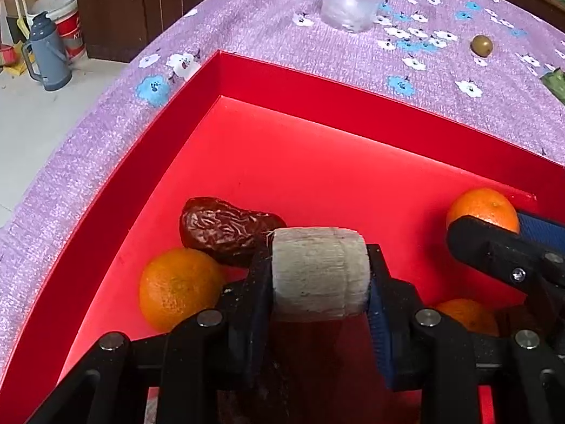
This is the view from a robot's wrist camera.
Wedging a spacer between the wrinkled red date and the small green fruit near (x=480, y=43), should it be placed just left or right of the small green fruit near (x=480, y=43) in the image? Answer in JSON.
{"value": "left"}

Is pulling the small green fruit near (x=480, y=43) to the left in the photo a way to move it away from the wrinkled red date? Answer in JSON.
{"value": "no"}

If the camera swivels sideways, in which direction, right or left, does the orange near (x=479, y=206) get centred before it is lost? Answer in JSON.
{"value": "right"}

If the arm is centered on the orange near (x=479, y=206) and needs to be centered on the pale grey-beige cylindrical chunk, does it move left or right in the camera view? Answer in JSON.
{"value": "left"}

